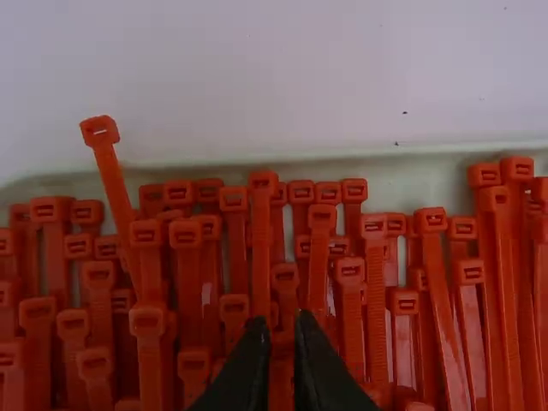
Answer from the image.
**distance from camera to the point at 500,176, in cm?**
Relative to the camera, the point at 500,176 sits at a depth of 11.3 cm.

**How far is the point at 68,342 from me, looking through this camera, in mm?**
Along the camera's viewing axis, the point at 68,342 is 101 mm out.

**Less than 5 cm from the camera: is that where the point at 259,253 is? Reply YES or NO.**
NO

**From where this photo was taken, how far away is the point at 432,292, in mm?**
Looking through the camera, the point at 432,292 is about 110 mm away.

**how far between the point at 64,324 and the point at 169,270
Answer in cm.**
The direct distance between the point at 64,324 and the point at 169,270 works out to 3.5 cm.

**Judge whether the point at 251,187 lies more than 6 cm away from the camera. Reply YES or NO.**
YES

